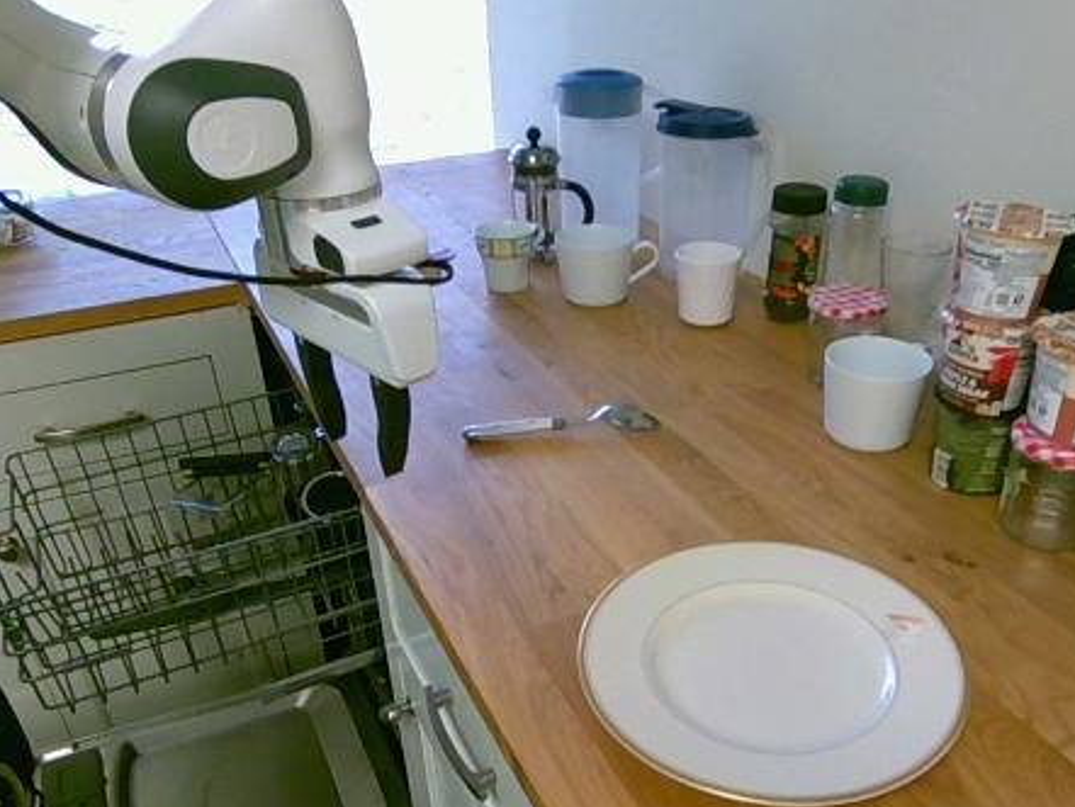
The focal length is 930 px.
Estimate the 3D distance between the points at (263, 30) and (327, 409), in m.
0.304
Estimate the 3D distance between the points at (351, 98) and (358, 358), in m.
0.177
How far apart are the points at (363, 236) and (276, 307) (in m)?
0.164
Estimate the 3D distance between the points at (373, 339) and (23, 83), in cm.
25.2
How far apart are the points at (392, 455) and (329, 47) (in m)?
0.291
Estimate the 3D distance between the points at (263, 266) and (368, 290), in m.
0.165
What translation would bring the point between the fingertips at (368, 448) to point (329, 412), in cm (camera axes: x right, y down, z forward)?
-3.5, -3.1, 0.7
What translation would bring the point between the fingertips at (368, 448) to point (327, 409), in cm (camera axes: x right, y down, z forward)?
-3.6, -3.3, 0.4
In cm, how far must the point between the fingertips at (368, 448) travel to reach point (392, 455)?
5.3
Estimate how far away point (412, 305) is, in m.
0.643
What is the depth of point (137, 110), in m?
0.523
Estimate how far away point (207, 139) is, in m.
0.539
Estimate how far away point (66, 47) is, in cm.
57.5
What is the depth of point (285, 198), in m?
0.636
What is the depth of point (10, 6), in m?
0.546
